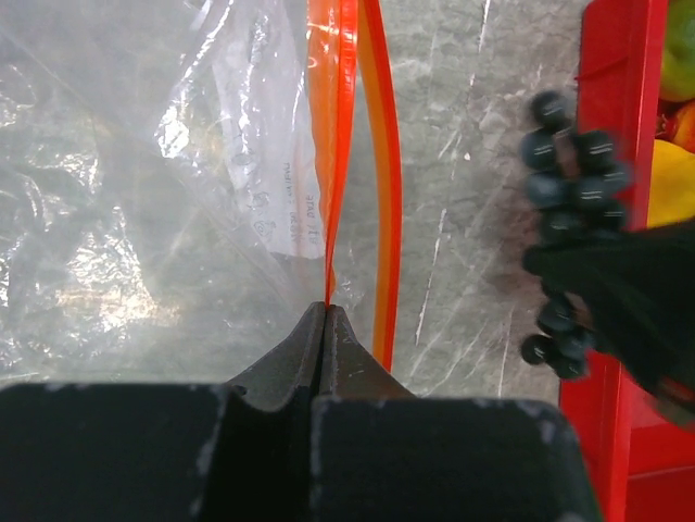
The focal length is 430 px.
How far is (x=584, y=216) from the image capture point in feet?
0.65

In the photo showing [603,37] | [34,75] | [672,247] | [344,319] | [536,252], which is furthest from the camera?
[603,37]

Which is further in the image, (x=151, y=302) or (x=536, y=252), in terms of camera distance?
(x=151, y=302)

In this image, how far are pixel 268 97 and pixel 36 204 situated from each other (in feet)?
0.53

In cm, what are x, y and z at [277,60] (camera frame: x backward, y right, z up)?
(-28.3, -4.6, 13.6)

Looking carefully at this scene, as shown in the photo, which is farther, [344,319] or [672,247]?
[672,247]

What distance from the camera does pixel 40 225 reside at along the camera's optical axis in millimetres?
264

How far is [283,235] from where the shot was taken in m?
0.30

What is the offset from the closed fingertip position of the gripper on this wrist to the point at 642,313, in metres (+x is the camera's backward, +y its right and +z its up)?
(-0.021, 0.126, -0.002)

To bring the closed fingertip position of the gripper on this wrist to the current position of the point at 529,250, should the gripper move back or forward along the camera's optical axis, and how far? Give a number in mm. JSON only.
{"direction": "forward", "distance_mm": 83}

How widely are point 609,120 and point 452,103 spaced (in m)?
0.11

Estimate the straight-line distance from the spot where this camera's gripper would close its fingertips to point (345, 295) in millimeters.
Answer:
164

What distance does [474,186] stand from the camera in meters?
0.32

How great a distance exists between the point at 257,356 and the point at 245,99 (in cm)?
17.7

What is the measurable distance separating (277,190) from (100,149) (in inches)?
4.47

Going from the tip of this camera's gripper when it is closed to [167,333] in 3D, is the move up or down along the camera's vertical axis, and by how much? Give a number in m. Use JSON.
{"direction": "down", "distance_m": 0.030}

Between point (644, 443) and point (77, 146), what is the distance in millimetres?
521

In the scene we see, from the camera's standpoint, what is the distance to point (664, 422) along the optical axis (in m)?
0.39

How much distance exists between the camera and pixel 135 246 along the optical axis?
0.28 meters

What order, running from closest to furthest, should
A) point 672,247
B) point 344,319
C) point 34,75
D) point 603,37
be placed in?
1. point 344,319
2. point 672,247
3. point 34,75
4. point 603,37

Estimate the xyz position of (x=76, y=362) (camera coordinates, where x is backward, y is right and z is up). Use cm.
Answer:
(-27.8, -17.8, -6.5)

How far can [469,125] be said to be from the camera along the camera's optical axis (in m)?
0.32

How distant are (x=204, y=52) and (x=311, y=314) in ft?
0.73

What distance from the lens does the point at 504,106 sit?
32.2cm

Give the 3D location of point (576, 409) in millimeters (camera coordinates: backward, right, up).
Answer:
(-339, 185, -117)

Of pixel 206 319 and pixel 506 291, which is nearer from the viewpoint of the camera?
pixel 206 319

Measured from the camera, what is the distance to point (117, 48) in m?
0.26
